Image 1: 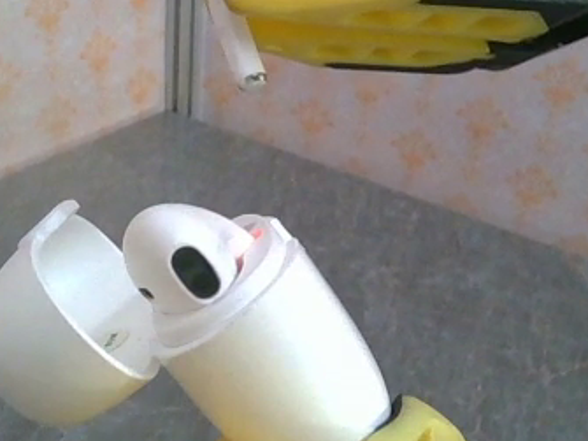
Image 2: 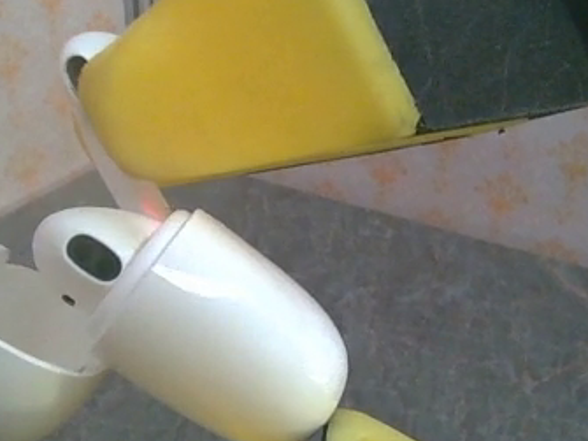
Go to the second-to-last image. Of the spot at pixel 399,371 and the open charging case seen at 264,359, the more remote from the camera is the spot at pixel 399,371.
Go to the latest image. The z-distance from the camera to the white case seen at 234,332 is 0.071 m.
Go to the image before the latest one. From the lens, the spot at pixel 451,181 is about 0.817 m away.
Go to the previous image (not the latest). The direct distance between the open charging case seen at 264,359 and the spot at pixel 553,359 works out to 0.555 m.
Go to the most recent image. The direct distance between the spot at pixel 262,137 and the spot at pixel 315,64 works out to 0.011 m.
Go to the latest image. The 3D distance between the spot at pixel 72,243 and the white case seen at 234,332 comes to 0.019 m.
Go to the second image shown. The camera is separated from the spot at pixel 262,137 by 0.084 m.
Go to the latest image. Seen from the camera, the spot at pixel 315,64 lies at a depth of 0.080 m.
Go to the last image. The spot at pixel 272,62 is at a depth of 0.081 m.
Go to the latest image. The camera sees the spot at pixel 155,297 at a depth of 0.069 m.
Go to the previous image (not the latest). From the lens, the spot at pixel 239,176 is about 0.794 m away.
